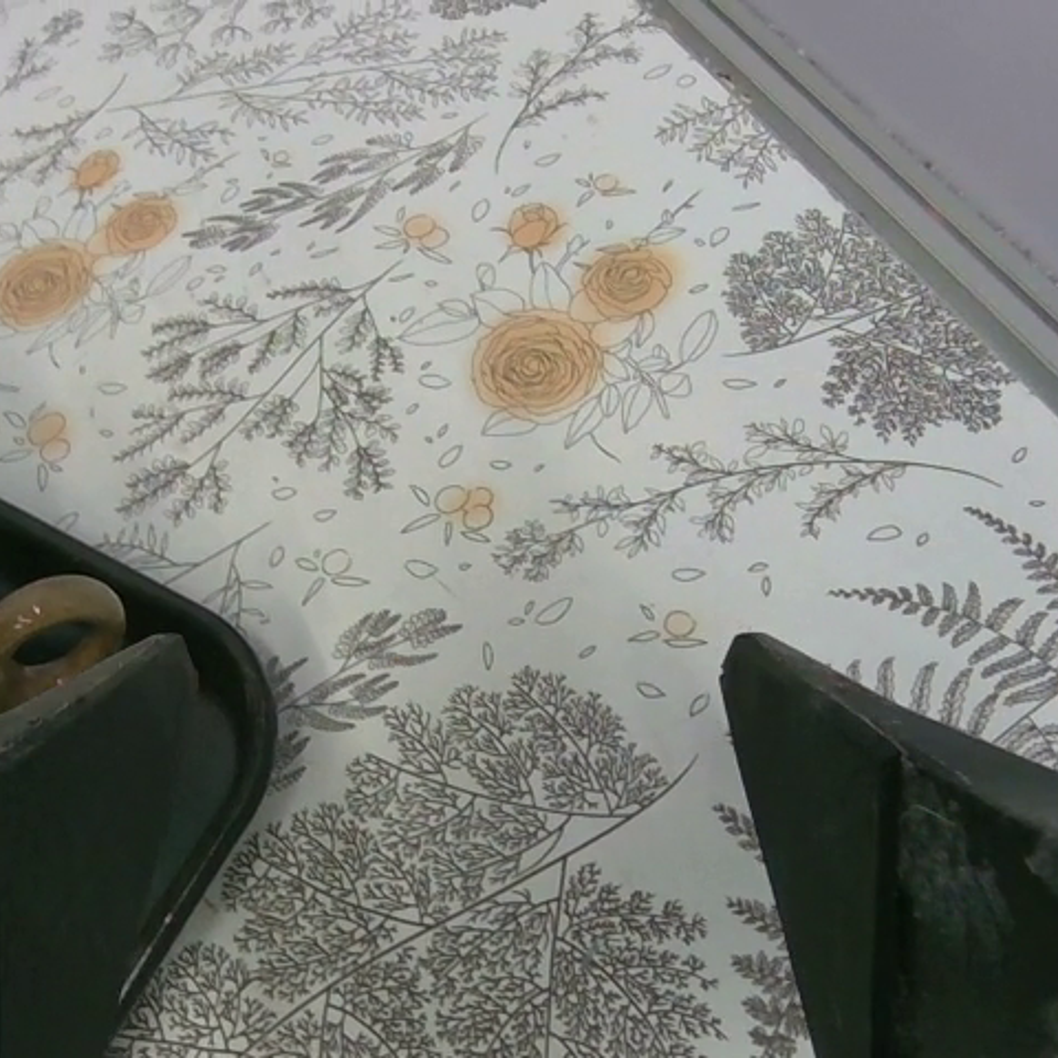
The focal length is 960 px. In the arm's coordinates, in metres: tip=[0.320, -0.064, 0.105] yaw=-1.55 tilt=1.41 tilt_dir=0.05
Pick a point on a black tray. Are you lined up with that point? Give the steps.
Black tray: at (228, 743)
Going straight down, the gripper lands at: (524, 808)
Offset right in the image ≈ -0.074 m
Offset up in the image ≈ 0.019 m
Image right, in the arm's axes = (cos(yaw), sin(yaw)) = (cos(-1.55), sin(-1.55)) = (0.021, -1.000)
Image up, in the arm's axes = (-sin(yaw), cos(yaw)) = (1.000, 0.021)
Move = offset right × image right + offset up × image up = -0.074 × (0.021, -1.000) + 0.019 × (1.000, 0.021) = (0.017, 0.074) m
Target = tip + move = (0.320, -0.064) + (0.017, 0.074) = (0.337, 0.010) m
Length of the move = √(0.017² + 0.074²) = 0.076 m
Lined up (within 0.02 m)? 0.076 ≥ 0.02, so no
